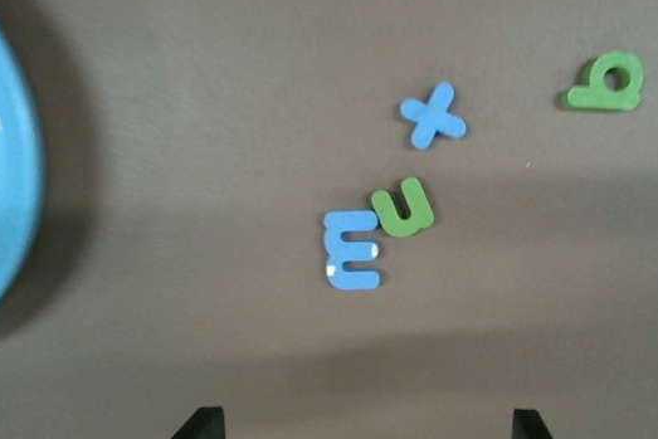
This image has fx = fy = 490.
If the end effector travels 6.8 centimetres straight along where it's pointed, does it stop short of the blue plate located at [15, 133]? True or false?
false
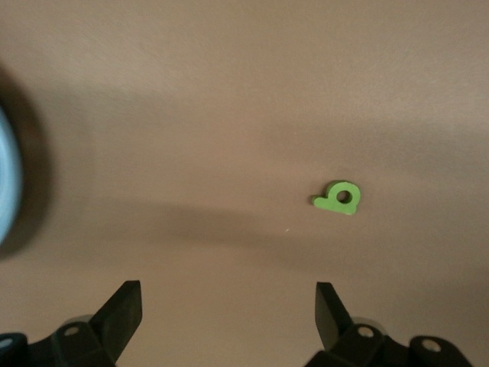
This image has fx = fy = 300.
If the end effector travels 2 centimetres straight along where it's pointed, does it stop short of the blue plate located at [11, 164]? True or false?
true
